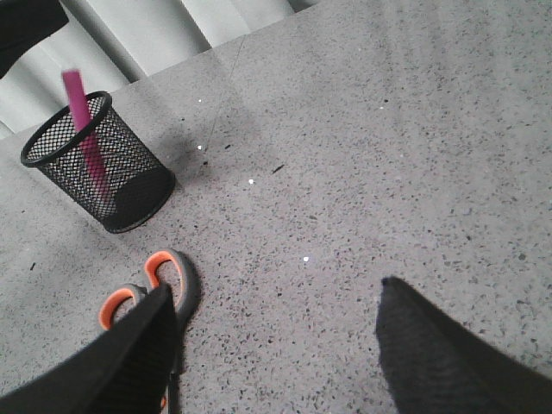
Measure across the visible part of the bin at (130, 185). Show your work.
Actual span ≈ 13.3 cm
Edges: (54, 114), (142, 223)
Span in pixels = sqrt((142 - 54)^2 + (223 - 114)^2) = 140 px
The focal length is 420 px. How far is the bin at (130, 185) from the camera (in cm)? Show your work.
Depth = focal length * actual span / span in pixels = 420 * 13.3 / 140 = 39.9 cm
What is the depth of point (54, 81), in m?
0.695
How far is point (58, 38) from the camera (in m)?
0.603
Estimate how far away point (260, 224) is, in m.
0.308
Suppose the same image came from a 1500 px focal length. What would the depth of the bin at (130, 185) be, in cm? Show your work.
Depth = focal length * actual span / span in pixels = 1500 * 13.3 / 140 = 142.5 cm
